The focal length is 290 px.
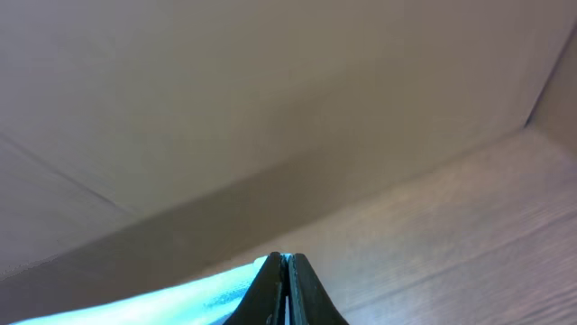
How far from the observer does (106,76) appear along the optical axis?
0.271 meters

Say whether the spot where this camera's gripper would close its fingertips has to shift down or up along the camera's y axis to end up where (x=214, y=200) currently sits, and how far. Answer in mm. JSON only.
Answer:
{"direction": "down", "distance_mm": 25}

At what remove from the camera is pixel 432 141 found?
0.499m

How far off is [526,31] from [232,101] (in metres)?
0.398

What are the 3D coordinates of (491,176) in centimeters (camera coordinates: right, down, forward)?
(38.1, 2.8, 53.6)

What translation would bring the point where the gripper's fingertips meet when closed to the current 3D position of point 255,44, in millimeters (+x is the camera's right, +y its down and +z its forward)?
(-30, -151, 196)

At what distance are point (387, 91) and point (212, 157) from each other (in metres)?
0.247

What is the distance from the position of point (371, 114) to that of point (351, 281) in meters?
0.290

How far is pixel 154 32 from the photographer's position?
25.7 cm

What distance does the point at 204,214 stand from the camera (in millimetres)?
456

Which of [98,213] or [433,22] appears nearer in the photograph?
[433,22]

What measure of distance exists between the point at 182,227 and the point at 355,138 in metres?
0.302

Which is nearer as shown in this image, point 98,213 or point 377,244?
point 98,213

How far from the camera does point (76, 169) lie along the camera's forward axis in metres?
0.331

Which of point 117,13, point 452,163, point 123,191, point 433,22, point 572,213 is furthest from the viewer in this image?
point 452,163

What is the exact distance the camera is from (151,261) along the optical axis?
1.653 ft

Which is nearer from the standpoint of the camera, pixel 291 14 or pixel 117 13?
pixel 117 13

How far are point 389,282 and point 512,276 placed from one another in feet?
0.586

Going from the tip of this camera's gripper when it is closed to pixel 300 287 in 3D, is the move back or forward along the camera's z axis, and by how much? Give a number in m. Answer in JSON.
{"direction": "back", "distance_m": 0.027}

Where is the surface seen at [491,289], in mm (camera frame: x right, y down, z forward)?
(309, 192, 435)

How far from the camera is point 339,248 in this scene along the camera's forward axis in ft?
1.793

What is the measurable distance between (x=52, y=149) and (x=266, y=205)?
11.54 inches

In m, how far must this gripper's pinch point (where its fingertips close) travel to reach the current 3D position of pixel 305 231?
0.493

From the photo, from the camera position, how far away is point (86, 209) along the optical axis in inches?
14.88

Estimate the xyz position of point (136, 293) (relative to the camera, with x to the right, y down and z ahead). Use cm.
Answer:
(-29.1, 25.8, 56.5)

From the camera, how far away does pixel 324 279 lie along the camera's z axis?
0.522m

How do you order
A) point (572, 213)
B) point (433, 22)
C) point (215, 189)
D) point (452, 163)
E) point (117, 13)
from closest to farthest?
point (117, 13) → point (433, 22) → point (215, 189) → point (572, 213) → point (452, 163)
